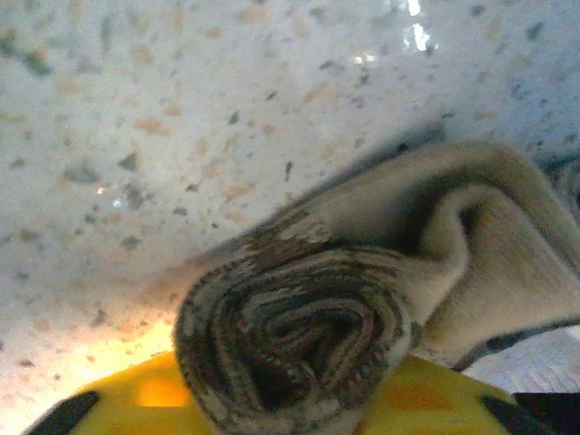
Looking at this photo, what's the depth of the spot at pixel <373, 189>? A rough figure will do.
6 cm.
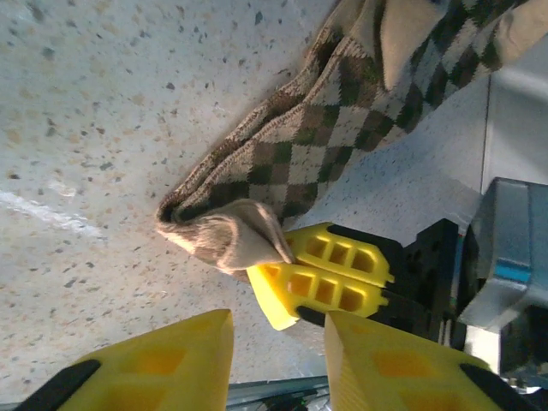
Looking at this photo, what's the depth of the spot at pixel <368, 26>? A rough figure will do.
14 cm.
